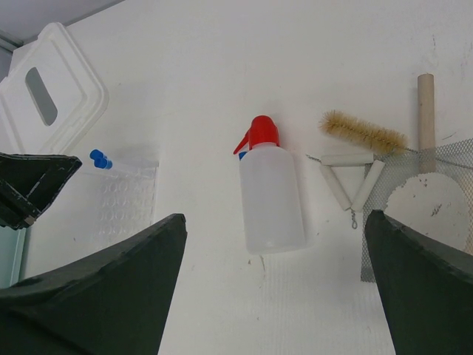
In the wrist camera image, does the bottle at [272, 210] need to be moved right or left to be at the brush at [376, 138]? right
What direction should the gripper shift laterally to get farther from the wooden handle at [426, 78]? left
